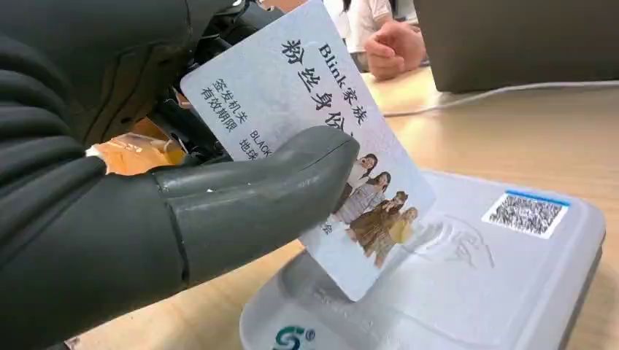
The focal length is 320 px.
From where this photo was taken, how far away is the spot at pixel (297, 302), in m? 0.115 metres.
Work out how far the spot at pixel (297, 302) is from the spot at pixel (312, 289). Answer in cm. 0.7 centimetres.
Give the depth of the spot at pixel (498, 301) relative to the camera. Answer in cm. 9.2 centimetres.
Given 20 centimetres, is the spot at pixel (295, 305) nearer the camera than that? Yep.
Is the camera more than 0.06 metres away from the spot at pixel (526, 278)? Yep.
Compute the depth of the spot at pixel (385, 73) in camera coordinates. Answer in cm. 46.9 centimetres.
